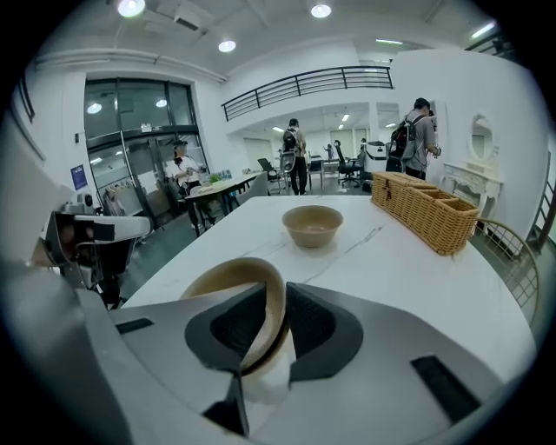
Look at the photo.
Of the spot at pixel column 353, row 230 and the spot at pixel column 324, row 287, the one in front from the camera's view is the spot at pixel column 324, row 287.
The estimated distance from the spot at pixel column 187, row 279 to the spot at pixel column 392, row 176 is 0.556 m.
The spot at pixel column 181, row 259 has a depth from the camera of 0.260 m.
